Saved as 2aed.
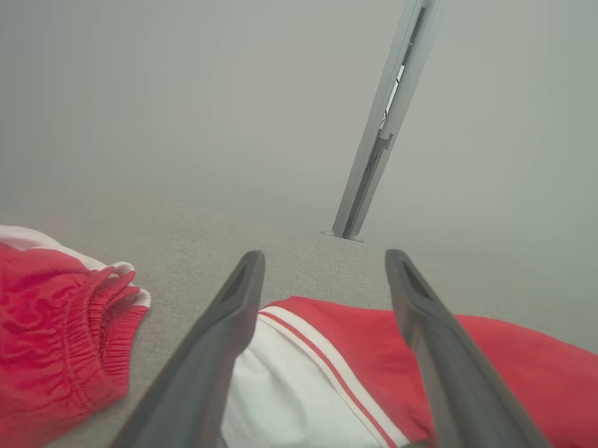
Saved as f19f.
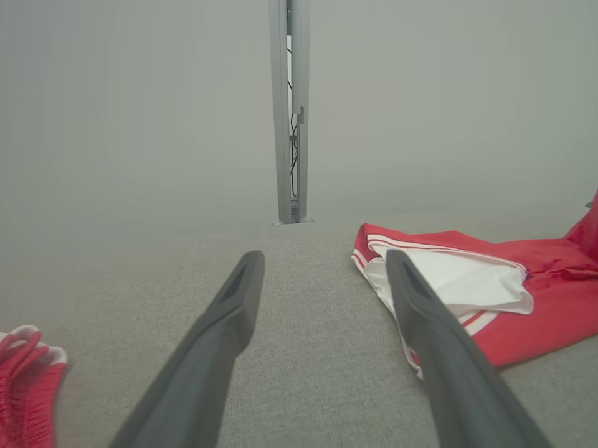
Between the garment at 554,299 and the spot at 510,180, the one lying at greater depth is the spot at 510,180.
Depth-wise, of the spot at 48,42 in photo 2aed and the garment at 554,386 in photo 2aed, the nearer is the garment at 554,386 in photo 2aed.
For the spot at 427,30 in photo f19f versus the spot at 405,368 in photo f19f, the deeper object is the spot at 427,30 in photo f19f.
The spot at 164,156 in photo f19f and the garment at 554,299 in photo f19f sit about 26.3 inches from each other.
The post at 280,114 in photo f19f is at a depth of 25.7 inches.
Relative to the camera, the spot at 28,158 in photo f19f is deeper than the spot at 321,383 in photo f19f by 15.5 inches.
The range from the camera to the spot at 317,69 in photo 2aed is 23.8 inches.
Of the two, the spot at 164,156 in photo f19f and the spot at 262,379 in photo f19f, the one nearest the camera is the spot at 262,379 in photo f19f.
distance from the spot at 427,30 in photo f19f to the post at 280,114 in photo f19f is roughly 13.9 inches
